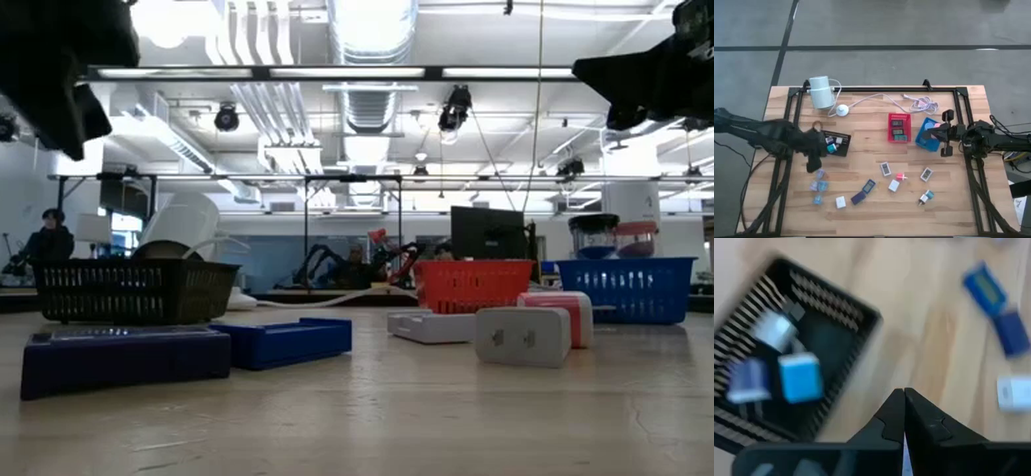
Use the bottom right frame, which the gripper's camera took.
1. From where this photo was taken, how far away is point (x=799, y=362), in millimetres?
195
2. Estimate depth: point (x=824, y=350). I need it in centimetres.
23.6
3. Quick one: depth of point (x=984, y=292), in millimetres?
273
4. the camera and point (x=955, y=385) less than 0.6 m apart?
yes
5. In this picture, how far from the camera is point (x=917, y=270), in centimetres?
27.5
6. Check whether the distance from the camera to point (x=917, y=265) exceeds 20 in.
no
